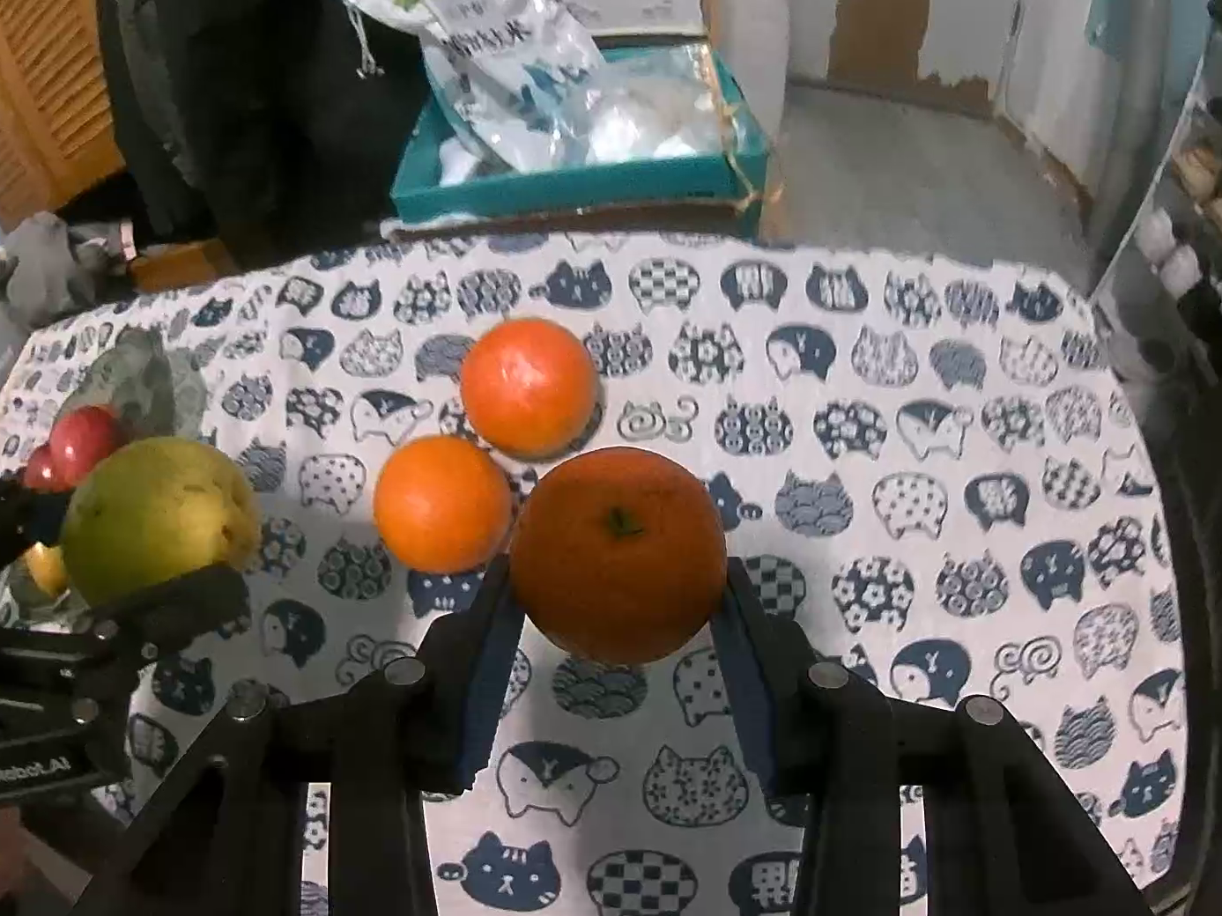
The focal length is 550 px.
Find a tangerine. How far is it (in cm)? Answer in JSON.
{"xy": [619, 535], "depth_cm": 9.2}
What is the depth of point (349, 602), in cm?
23.9
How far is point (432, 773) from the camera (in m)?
0.060
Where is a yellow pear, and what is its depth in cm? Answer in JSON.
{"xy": [164, 507], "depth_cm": 11.0}
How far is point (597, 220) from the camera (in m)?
0.473
